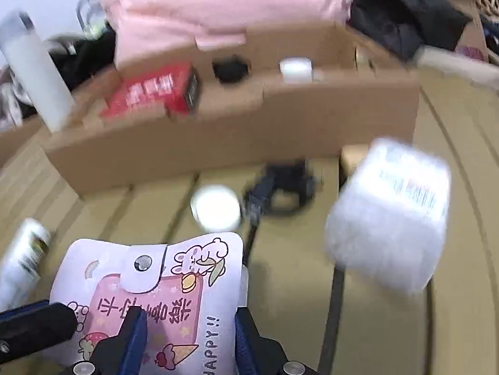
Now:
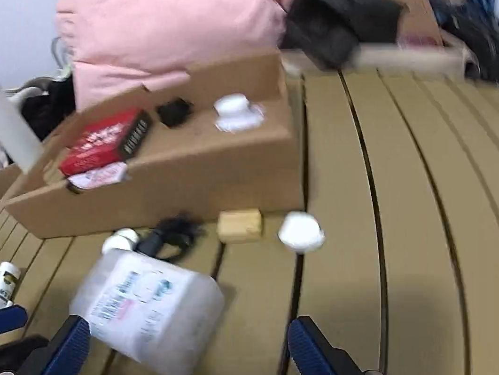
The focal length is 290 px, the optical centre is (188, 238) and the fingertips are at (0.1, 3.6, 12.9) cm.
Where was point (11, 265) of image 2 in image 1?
[39, 226]
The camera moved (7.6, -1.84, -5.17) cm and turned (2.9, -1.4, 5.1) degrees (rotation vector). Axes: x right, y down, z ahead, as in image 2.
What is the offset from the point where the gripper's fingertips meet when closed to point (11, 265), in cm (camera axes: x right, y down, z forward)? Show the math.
In image 1: (39, 226)
Lens distortion: too large to triangulate
Depth by eye ≈ 28.5 cm
Right of the camera ≈ -20.2 cm
Down from the camera ≈ 3.0 cm
From the fingertips = (right, down, depth) − fingertips = (-20.2, 3.0, 28.5) − (0.1, 3.6, 12.9) = (-20.3, -0.6, 15.6) cm
Is that point where the fingertips would close? no
